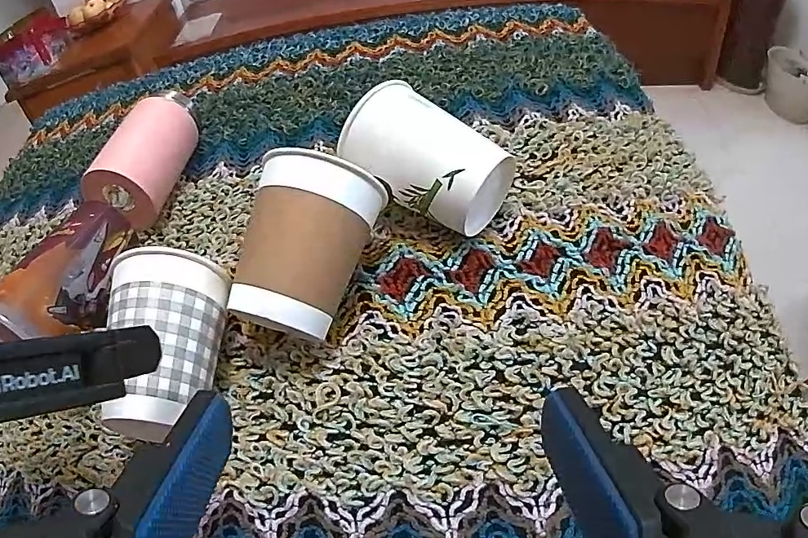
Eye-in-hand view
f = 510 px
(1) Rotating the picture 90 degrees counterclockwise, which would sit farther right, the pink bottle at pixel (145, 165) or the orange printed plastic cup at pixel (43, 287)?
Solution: The orange printed plastic cup
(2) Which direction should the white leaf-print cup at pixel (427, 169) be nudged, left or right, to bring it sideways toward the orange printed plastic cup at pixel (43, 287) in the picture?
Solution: Left
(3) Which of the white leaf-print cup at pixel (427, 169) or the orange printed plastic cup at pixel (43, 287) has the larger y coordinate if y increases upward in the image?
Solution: The white leaf-print cup
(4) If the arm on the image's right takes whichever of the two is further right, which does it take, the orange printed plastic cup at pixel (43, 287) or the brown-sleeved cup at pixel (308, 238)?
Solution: The brown-sleeved cup
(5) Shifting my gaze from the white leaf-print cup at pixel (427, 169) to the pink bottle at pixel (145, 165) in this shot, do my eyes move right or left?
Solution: Left
